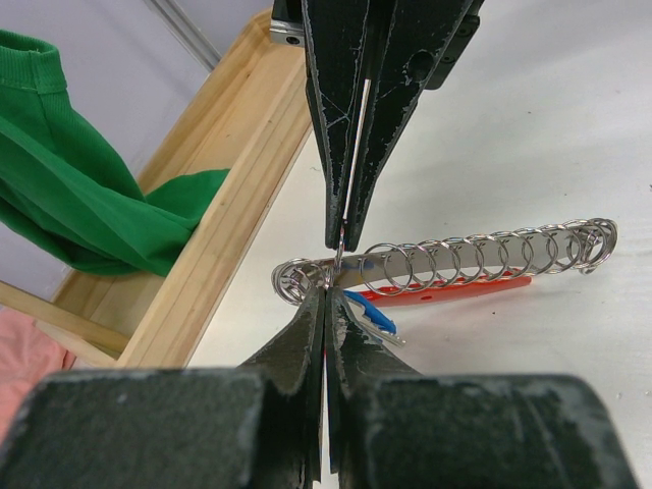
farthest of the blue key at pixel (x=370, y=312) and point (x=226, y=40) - Point (x=226, y=40).
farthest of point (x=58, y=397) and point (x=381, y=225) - Point (x=381, y=225).
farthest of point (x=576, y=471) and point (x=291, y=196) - Point (x=291, y=196).
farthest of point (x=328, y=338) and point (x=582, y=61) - Point (x=582, y=61).
